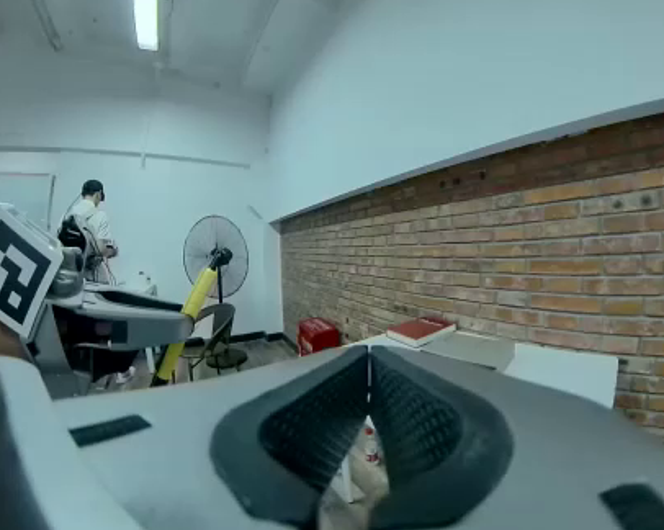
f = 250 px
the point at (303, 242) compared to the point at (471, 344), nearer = point at (471, 344)
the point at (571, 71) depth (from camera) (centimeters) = 33
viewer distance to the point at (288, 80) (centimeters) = 219
